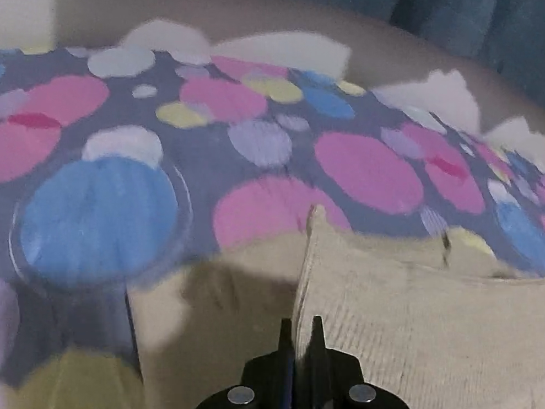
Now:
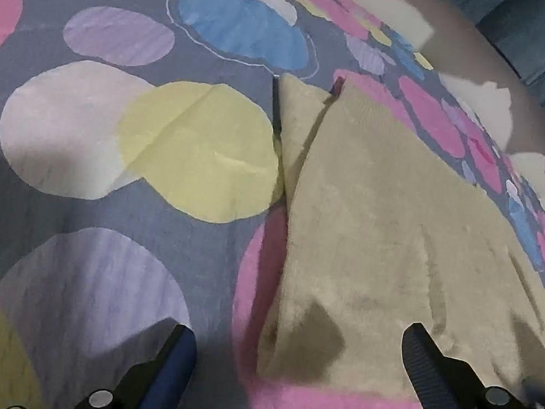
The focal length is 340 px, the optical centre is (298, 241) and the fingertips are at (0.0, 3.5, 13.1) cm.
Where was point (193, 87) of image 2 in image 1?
[45, 371]
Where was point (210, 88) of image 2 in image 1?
[58, 361]
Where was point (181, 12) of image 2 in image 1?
[23, 247]
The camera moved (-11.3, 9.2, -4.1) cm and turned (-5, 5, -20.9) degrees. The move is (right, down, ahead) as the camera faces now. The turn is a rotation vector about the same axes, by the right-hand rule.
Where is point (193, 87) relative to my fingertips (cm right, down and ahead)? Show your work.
Same point in image 1: (45, 371)
Lens distortion: too large to triangulate
Depth ~ 17.4 cm
Right of the camera ~ -6.0 cm
Down from the camera ~ -8.9 cm
From the fingertips = (right, down, depth) - fingertips = (-6.0, -8.9, 17.4) - (0.0, 3.5, 13.1) = (-6.0, -12.4, 4.3) cm
Between the fingers? no
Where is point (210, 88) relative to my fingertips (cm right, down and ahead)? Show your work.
Same point in image 1: (58, 361)
Lens distortion: too large to triangulate
Depth ~ 18.3 cm
Right of the camera ~ -5.3 cm
Down from the camera ~ -9.1 cm
From the fingertips = (right, down, depth) - fingertips = (-5.3, -9.1, 18.3) - (0.0, 3.5, 13.1) = (-5.3, -12.6, 5.2) cm
Between the fingers? no
